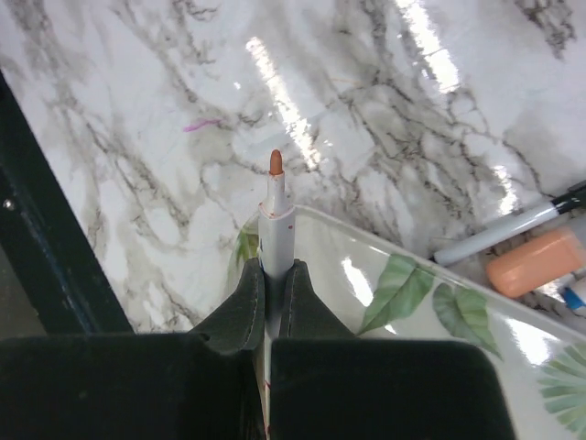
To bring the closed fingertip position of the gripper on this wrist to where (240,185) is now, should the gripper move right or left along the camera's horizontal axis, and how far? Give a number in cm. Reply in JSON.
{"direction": "left", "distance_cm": 3.4}

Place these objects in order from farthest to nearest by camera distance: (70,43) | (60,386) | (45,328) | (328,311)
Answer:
(45,328)
(70,43)
(328,311)
(60,386)

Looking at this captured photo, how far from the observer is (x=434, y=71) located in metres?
0.201

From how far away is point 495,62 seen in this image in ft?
0.624

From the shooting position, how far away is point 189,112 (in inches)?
10.46

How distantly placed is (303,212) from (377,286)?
7.0 centimetres

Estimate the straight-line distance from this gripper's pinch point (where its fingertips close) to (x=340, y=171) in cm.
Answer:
10.6

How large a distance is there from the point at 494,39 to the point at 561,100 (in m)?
0.047

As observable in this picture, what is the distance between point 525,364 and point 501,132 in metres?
0.137

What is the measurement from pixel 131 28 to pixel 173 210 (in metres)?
0.140

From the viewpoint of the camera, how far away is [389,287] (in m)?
0.233

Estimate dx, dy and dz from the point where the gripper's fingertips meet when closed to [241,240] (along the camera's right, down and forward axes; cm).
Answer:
(-3.2, -0.7, 10.3)

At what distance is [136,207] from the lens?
30.5cm

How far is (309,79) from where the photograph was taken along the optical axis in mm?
228

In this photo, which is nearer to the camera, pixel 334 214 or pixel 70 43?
pixel 334 214

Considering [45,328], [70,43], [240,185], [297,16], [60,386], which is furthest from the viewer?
[45,328]

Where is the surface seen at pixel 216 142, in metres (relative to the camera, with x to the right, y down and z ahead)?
(-0.058, -0.058, 0.263)

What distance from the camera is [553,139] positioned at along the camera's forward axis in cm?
18.8

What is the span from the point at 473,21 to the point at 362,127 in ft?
0.261

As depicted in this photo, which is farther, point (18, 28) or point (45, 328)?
point (45, 328)

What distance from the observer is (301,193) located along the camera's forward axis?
0.247m

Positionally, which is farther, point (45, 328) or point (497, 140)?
point (45, 328)

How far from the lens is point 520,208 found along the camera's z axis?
20.1cm

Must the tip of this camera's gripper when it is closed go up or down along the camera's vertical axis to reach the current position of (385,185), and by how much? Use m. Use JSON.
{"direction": "up", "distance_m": 0.042}

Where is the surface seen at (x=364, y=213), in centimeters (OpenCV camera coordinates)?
(4.5, -0.6, 23.4)

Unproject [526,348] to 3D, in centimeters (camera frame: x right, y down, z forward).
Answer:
(13.7, 7.5, 21.0)

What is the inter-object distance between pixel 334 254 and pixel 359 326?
0.174 ft
